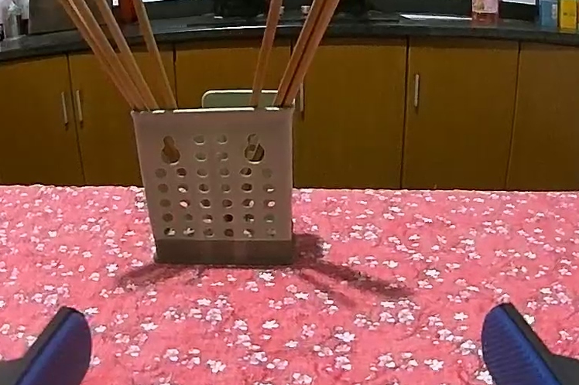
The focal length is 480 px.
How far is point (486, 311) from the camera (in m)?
0.346
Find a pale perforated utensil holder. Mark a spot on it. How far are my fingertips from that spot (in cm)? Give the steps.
Where the fingertips would meet: at (291, 311), depth ≈ 12.9 cm
Pale perforated utensil holder: at (218, 169), depth ≈ 39.1 cm
Ahead = object depth − fingertip depth = 39.1 − 12.9 = 26.2 cm
Right of the fingertips ≈ -5.8 cm
Down from the fingertips ≈ -4.5 cm
Distance = √(ahead² + right² + down²) = √(26.2² + (-5.8)² + (-4.5)²) = 27.2 cm
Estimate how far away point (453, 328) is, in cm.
33.0
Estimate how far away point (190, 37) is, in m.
1.470
